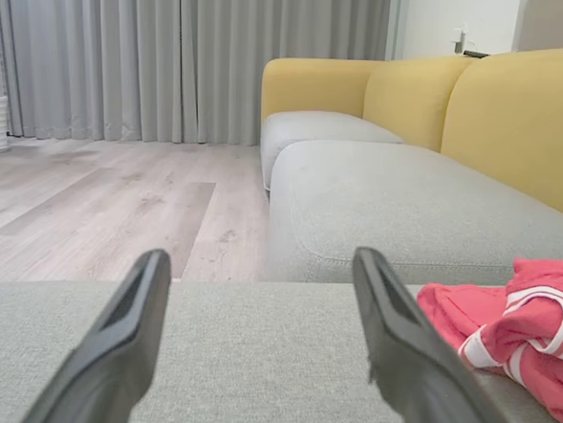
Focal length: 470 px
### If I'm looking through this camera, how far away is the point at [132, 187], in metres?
about 2.30 metres

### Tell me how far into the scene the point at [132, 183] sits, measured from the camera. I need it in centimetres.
about 238 centimetres

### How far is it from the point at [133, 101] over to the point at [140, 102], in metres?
about 0.05 metres

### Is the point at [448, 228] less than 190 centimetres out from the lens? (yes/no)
yes

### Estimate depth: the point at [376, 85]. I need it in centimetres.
about 260 centimetres

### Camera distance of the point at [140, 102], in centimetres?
about 365 centimetres

